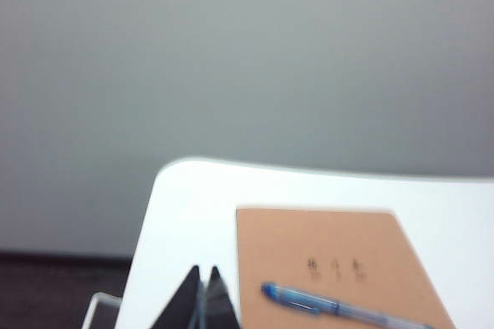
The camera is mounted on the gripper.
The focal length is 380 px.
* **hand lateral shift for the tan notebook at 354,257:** 12.0 centimeters to the right
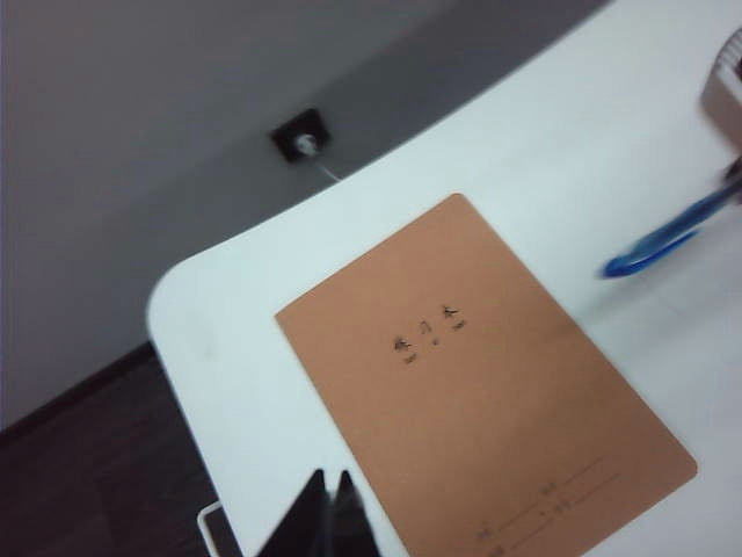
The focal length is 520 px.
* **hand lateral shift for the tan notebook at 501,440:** 8.7 centimeters to the right
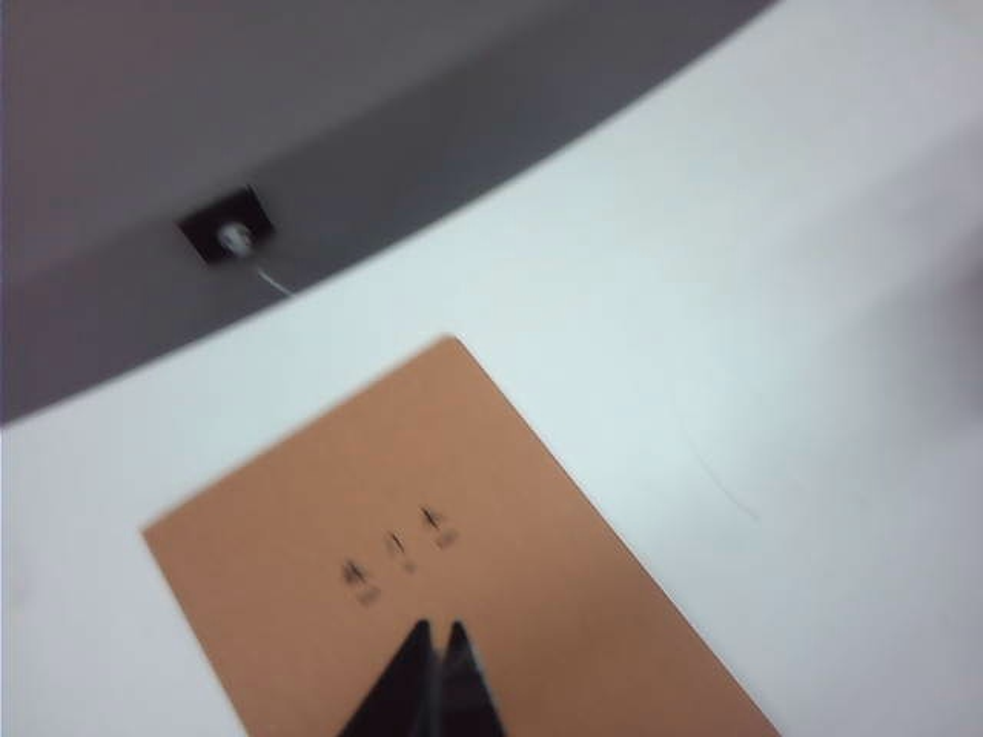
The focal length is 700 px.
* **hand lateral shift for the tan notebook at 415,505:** 3.6 centimeters to the left
